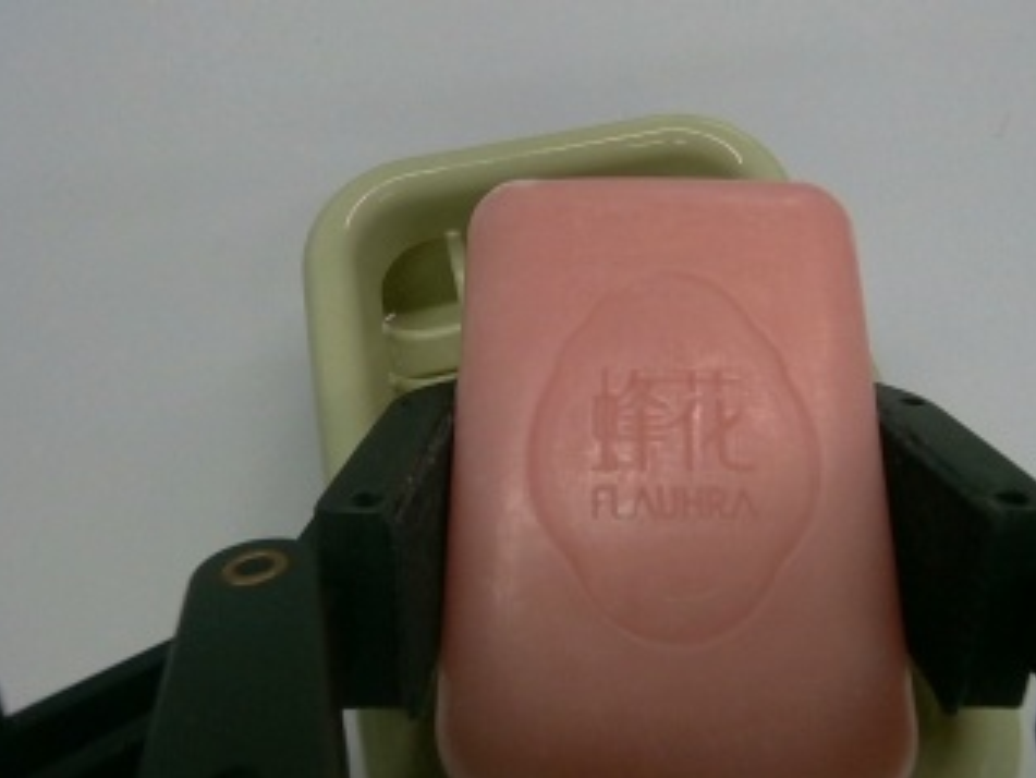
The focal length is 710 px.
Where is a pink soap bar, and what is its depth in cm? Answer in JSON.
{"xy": [678, 648], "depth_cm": 7.3}
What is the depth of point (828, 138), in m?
0.169
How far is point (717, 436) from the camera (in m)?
0.078
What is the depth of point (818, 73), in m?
0.177
